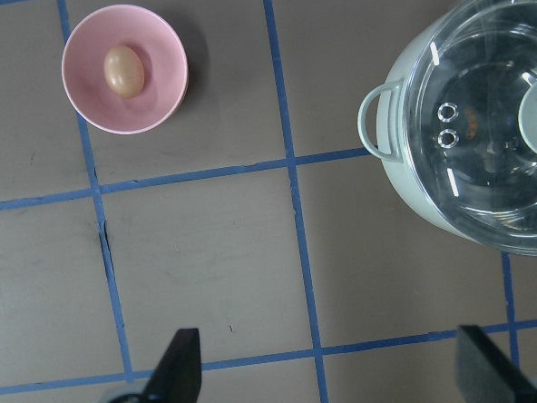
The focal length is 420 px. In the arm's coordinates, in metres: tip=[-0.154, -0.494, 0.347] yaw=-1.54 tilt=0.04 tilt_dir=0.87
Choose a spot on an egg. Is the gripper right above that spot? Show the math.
Egg: pixel (122, 66)
Going straight down, the gripper lands at: (313, 212)
Error right in the picture ≈ -0.214 m
Error up in the picture ≈ 0.171 m
Picture right, in the arm's axes = (cos(yaw), sin(yaw)) = (cos(-1.54), sin(-1.54)) = (0.031, -1.000)
Picture up, in the arm's axes = (-sin(yaw), cos(yaw)) = (1.000, 0.031)
Move = error right * picture right + error up * picture up = -0.214 * (0.031, -1.000) + 0.171 * (1.000, 0.031) = (0.164, 0.219) m
New position = tip + move = (-0.154, -0.494) + (0.164, 0.219) = (0.010, -0.275) m
Distance to move = sqrt(0.164^2 + 0.219^2) = 0.274 m
Lined up (within 0.02 m)? 0.274 >= 0.02, so no
